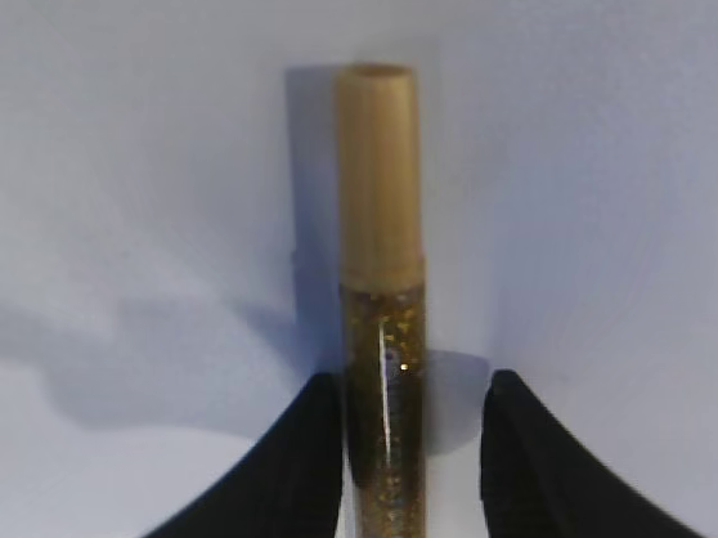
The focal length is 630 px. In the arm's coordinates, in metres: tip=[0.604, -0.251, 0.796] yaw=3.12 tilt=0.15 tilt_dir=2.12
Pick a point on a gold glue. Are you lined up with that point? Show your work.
Gold glue: at (378, 296)
Going straight down, the gripper lands at: (408, 391)
Error right in the picture ≈ -0.006 m
Error up in the picture ≈ 0.027 m
Picture right, in the arm's axes = (cos(yaw), sin(yaw)) = (cos(3.12), sin(3.12)) = (-1.000, 0.022)
Picture up, in the arm's axes = (-sin(yaw), cos(yaw)) = (-0.022, -1.000)
Move = error right × picture right + error up × picture up = -0.006 × (-1.000, 0.022) + 0.027 × (-0.022, -1.000) = (0.005, -0.027) m
Target = tip + move = (0.604, -0.251) + (0.005, -0.027) = (0.609, -0.278) m
Distance to move = √(0.005² + (-0.027)²) = 0.027 m
Lined up (within 0.02 m)? 0.027 ≥ 0.02, so no
